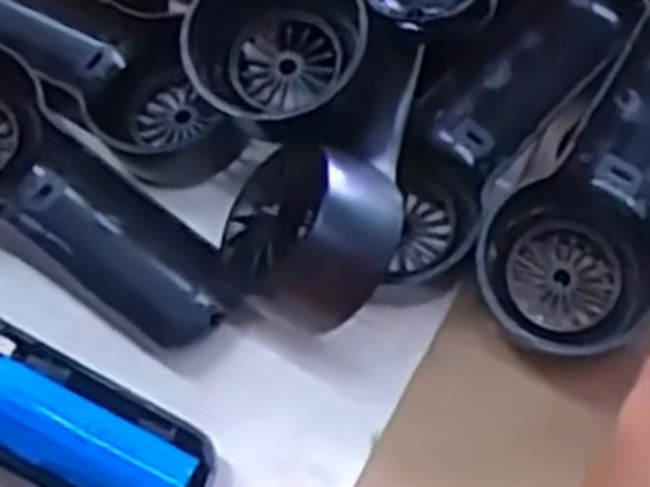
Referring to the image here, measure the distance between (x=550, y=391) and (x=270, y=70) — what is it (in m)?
0.15

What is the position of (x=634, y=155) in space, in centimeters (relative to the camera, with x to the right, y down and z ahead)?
(10.9, -3.1, 37.8)

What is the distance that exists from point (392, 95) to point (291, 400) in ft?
0.37

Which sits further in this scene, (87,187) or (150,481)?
(87,187)

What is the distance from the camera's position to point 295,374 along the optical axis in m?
0.38

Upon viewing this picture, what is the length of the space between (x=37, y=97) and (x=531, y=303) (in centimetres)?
19.5

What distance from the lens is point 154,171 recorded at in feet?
1.34

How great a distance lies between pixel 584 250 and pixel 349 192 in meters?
0.09

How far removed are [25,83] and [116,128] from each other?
3.7 cm

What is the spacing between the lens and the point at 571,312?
38.2cm

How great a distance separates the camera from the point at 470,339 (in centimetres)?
38.8

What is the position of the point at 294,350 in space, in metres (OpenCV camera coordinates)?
(-0.011, 0.038, 0.388)

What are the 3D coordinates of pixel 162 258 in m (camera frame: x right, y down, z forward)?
(-0.058, 0.005, 0.394)

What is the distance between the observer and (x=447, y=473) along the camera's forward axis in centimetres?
36.5

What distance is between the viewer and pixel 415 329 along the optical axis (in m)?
0.39

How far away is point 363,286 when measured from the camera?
0.35 metres

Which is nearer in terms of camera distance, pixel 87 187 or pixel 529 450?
pixel 529 450

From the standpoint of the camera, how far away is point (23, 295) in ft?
1.27

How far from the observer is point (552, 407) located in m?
0.37

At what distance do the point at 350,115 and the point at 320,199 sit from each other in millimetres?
50
